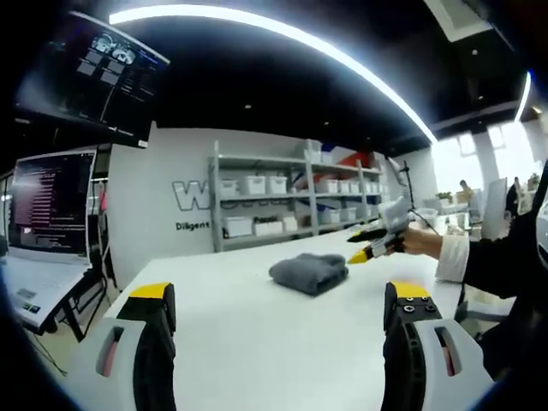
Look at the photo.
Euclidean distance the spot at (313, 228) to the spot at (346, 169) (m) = 1.70
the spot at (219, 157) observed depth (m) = 2.28
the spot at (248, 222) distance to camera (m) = 2.65
